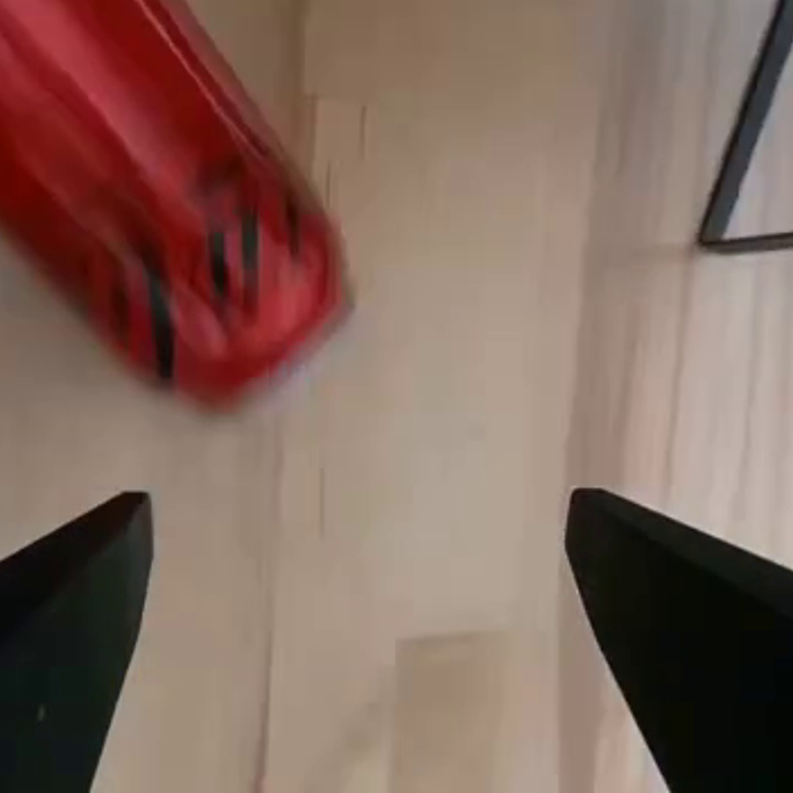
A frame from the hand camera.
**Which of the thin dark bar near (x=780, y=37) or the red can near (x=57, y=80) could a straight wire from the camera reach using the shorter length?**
the red can

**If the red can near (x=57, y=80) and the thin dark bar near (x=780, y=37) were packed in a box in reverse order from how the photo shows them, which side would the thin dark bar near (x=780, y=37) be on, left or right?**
left

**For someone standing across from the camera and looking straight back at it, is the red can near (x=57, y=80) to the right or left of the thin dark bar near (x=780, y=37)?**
right

